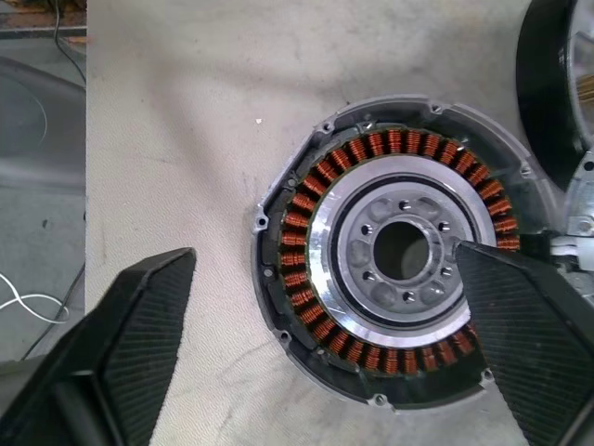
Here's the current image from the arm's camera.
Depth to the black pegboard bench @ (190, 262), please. I don't see a black pegboard bench.
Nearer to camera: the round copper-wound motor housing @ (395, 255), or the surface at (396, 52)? the round copper-wound motor housing @ (395, 255)
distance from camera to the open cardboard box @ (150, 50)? I'd need a view that shows the open cardboard box, and this one doesn't.
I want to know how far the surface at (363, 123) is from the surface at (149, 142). ~7.6 centimeters
